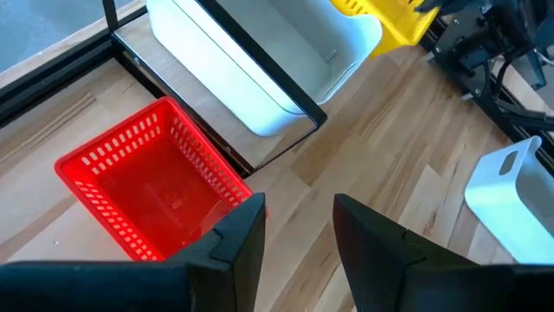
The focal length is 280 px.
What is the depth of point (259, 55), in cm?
17.2
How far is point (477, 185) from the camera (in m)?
0.45
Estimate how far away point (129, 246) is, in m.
0.23
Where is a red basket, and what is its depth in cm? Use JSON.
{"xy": [147, 187], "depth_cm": 29.2}
